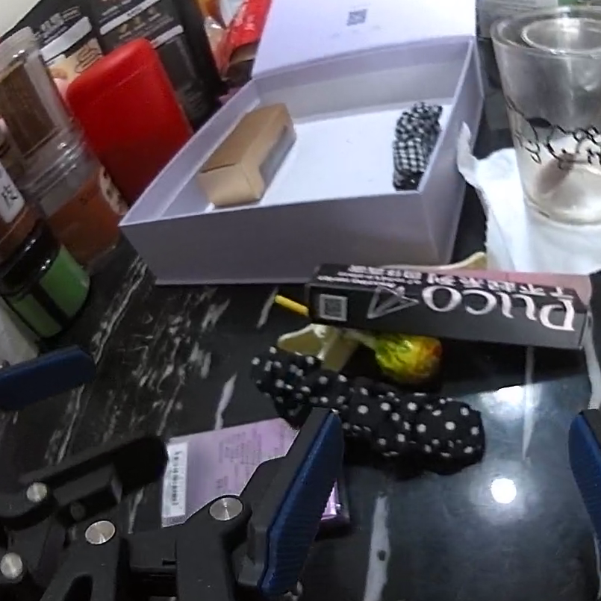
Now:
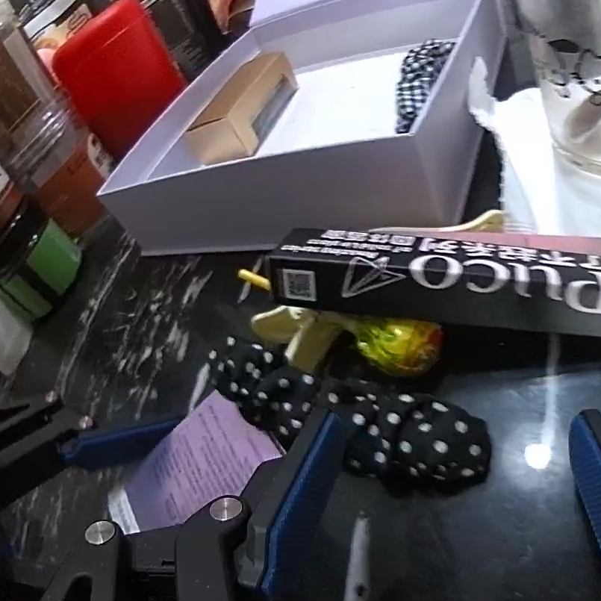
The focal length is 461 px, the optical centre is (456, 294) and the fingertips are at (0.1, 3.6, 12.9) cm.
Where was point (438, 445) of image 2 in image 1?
[448, 425]
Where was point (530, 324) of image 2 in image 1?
[512, 339]
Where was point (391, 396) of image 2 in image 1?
[406, 393]
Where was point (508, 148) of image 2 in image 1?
[491, 202]
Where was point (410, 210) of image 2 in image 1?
[412, 251]
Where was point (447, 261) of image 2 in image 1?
[450, 291]
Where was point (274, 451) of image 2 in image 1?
[285, 448]
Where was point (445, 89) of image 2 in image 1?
[440, 153]
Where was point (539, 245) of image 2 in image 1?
[517, 279]
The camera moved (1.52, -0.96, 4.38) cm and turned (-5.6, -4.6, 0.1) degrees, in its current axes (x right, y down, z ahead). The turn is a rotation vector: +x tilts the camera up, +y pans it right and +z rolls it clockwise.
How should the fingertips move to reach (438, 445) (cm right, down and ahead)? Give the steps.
In image 1: (448, 425)
Lens distortion: small
With the camera's turn undone = (448, 425) rotated by (5.6, 4.6, -0.1) degrees = (485, 378)
Disparity in y = 378 - 445 = -67 px
Pixels from centre = 378 - 294 = 84 px
Depth = (focal length · move down - pixels from centre · move ahead) / disparity = (461 · (-0.96) - 84 · 4.38) / (-67) = (-442.56 - 367.92) / (-67) = -810.48 / (-67) = 12.1 cm
Right of the camera = (x - centre x) · depth / focal length = (438 - 456) · 12.1 / 461 = -0.5 cm
Down from the camera = (y - centre y) · depth / focal length = (445 - 294) · 12.1 / 461 = 4.0 cm
Offset = (right, down, depth) - fingertips = (-0.5, 4.0, 12.1) - (0.1, 3.6, 12.9) = (-0.6, 0.4, -0.8) cm
Would the fingertips close on that exact spot? yes
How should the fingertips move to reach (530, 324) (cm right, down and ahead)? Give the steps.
In image 1: (512, 339)
Lens distortion: small
With the camera's turn undone = (512, 339) rotated by (5.6, 4.6, -0.1) degrees = (550, 294)
Disparity in y = 294 - 324 = -30 px
Pixels from centre = 294 - 294 = 0 px
Depth = (focal length · move down - pixels from centre · move ahead) / disparity = (461 · (-0.96) - 0 · 4.38) / (-30) = (-442.56 - 0) / (-30) = -442.56 / (-30) = 14.8 cm
Right of the camera = (x - centre x) · depth / focal length = (530 - 456) · 14.8 / 461 = 2.4 cm
Down from the camera = (y - centre y) · depth / focal length = (324 - 294) · 14.8 / 461 = 1.0 cm
Offset = (right, down, depth) - fingertips = (2.4, 1.0, 14.8) - (0.1, 3.6, 12.9) = (2.3, -2.6, 1.9) cm
Would the fingertips close on that exact spot? no
